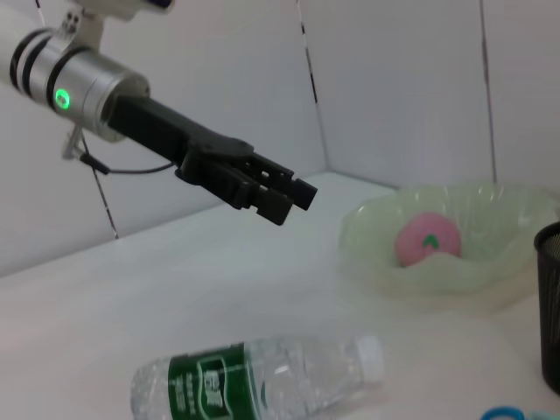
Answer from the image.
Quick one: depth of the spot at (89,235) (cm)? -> 82.6 centimeters.
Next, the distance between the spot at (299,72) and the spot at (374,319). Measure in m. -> 0.536 meters.
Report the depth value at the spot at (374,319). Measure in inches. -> 19.1 inches.
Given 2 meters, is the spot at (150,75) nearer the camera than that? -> Yes.
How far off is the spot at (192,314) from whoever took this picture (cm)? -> 55.9 centimeters.
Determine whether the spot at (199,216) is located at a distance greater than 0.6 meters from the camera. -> Yes.
